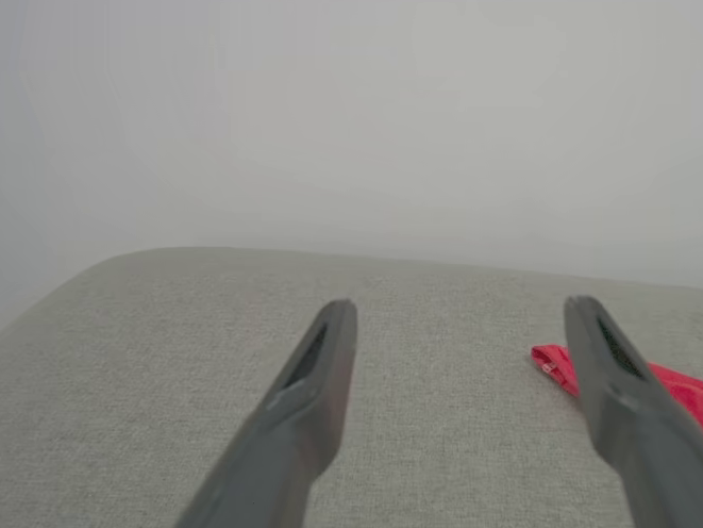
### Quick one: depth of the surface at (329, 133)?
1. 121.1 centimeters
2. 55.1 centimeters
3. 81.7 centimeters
2.

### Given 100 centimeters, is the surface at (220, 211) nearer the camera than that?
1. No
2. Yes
2.

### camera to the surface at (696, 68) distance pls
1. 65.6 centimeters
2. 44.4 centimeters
2.

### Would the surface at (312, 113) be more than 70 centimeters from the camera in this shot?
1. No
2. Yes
1.

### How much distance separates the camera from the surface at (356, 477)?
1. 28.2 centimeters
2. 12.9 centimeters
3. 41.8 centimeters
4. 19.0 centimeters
1.

